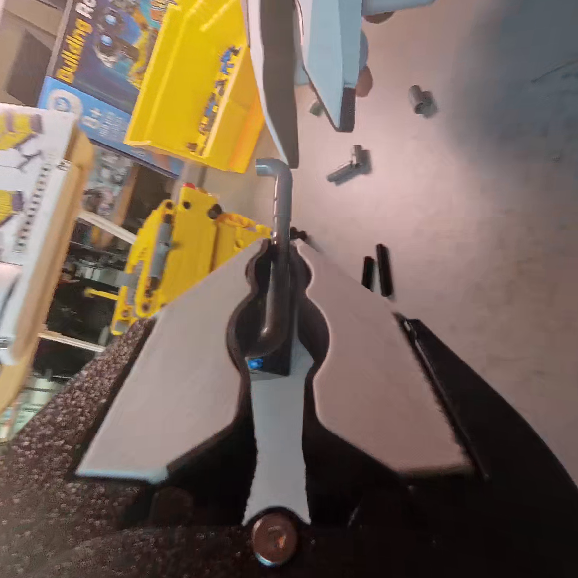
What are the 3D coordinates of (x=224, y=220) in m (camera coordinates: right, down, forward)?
(-0.041, -0.045, 0.255)

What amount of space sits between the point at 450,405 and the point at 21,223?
0.451 meters

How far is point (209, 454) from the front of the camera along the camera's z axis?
0.219 ft

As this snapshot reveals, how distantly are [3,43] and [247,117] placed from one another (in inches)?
184.21

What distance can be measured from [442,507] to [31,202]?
46.9 cm

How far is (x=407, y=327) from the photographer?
9.5 centimetres

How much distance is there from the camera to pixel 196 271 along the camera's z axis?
22.9 centimetres

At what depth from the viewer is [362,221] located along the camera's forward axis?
24.3 centimetres

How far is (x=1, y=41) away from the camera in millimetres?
3659

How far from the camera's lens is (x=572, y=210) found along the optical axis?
14.5 centimetres

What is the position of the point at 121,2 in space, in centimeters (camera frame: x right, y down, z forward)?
(-25.0, -42.8, 59.1)

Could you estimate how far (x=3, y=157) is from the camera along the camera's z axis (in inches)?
16.55

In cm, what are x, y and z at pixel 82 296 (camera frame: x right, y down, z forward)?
(-115.1, 3.8, 221.8)

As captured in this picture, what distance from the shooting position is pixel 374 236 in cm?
23.2

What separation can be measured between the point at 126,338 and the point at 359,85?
0.683ft

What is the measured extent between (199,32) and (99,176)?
148.3 cm

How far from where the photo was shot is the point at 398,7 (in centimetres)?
14.9
